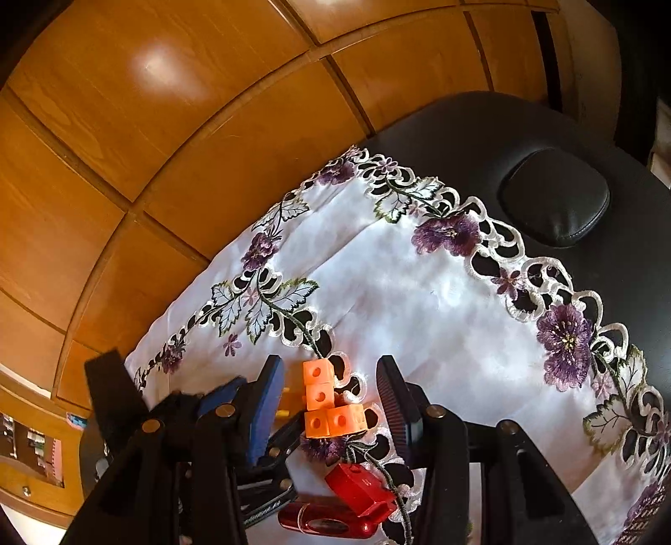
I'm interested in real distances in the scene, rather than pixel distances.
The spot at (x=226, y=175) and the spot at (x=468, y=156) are 0.346 meters apart.
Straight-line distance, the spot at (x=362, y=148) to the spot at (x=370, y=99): 0.122 meters.
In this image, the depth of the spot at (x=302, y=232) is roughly 0.299 meters.
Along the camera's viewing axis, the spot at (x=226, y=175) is 0.356 meters out.
